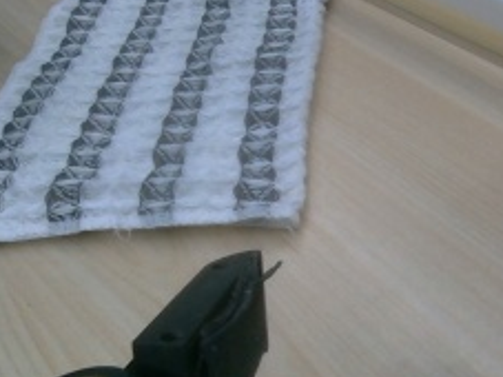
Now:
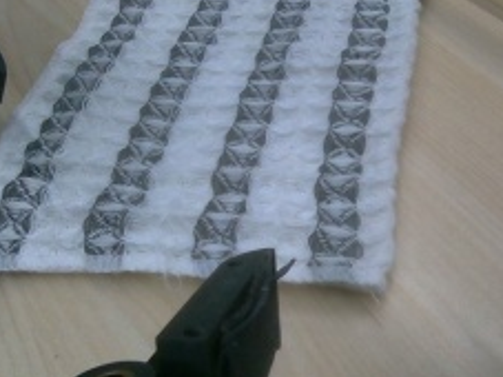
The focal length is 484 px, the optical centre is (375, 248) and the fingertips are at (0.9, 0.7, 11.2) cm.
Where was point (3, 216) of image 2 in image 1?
out of view
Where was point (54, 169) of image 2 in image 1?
[17, 161]
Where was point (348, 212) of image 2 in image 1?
[266, 168]
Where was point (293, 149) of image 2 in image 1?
[220, 127]
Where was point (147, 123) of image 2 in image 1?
[95, 118]
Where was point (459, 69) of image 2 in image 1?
[358, 55]
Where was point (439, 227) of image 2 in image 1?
[343, 174]
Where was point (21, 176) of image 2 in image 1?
out of view
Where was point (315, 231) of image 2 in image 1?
[239, 184]
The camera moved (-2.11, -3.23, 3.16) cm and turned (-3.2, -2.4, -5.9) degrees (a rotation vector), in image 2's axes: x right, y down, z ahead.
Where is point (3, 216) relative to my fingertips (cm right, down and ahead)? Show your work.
In image 1: out of view, so can't triangulate
Estimated depth ≈ 15.0 cm
Right of the camera ≈ -11.7 cm
Down from the camera ≈ -1.0 cm
Offset = (right, down, depth) - fingertips = (-11.7, -1.0, 15.0) - (0.9, 0.7, 11.2) = (-12.6, -1.7, 3.8) cm
Between the fingers? no
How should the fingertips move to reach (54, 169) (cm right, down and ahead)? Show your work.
In image 1: (17, 161)
Lens distortion: small
Without the rotation = (17, 161) rotated by (3.2, 2.4, 5.9) degrees = (55, 101)
Disparity in y = 101 - 169 = -68 px
Pixels from centre = 101 - 248 = -147 px
Depth = (focal length × move down - pixels from centre × move ahead) / disparity = (484 × (-3.23) - (-147) × 3.16) / (-68) = (-1563.32 - (-464.52)) / (-68) = -1098.8 / (-68) = 16.2 cm
Right of the camera ≈ -10.9 cm
Down from the camera ≈ -2.7 cm
Offset = (right, down, depth) - fingertips = (-10.9, -2.7, 16.2) - (0.9, 0.7, 11.2) = (-11.8, -3.4, 5.0) cm
Between the fingers? no
